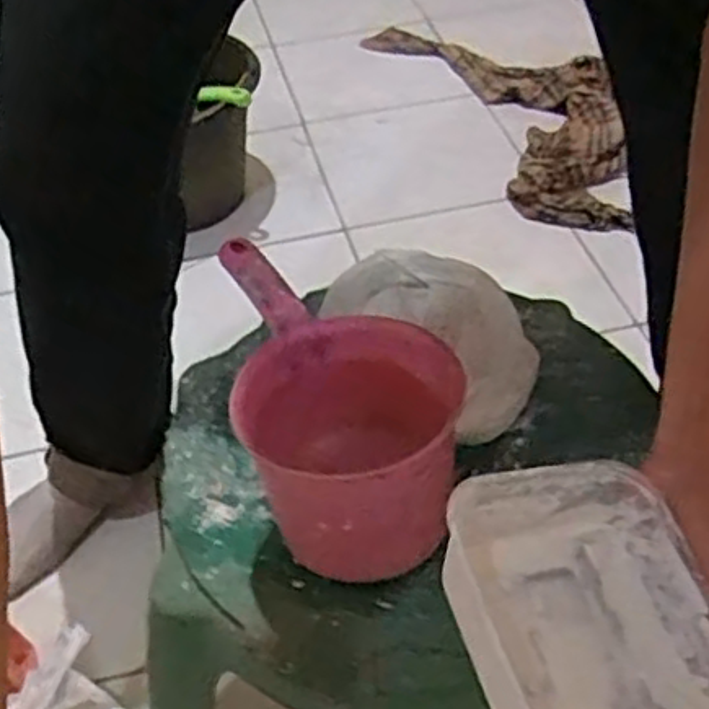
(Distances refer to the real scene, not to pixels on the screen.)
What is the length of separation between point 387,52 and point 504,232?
54.4cm

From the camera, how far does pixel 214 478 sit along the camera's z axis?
2.175 ft

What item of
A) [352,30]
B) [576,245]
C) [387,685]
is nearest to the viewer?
[387,685]

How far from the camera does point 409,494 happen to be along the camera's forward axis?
552 millimetres

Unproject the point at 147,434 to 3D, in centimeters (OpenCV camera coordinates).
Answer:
(-20.0, 7.7, 88.4)

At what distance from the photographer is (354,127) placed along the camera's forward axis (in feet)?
4.98

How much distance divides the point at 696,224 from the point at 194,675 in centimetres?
44.9

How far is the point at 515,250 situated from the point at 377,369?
2.259 feet

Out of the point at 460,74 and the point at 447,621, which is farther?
the point at 460,74

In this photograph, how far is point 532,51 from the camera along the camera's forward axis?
1778mm

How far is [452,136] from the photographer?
150.2 cm

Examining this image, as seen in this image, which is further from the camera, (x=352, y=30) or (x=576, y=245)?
(x=352, y=30)

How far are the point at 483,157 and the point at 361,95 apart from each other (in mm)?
277

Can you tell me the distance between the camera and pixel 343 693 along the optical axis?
21.71 inches

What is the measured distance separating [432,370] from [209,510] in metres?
0.19

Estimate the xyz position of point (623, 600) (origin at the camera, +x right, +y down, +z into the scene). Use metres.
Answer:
(0.128, 0.117, 0.432)

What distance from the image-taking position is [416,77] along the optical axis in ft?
5.28

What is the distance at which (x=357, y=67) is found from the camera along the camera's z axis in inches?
64.48

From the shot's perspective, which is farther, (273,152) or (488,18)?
(488,18)

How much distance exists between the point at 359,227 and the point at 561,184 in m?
0.29

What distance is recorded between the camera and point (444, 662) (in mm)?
562

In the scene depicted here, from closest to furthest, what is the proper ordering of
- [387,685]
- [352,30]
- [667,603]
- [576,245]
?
[667,603]
[387,685]
[576,245]
[352,30]

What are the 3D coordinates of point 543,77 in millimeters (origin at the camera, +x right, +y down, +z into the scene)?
(311, -455, 1518)
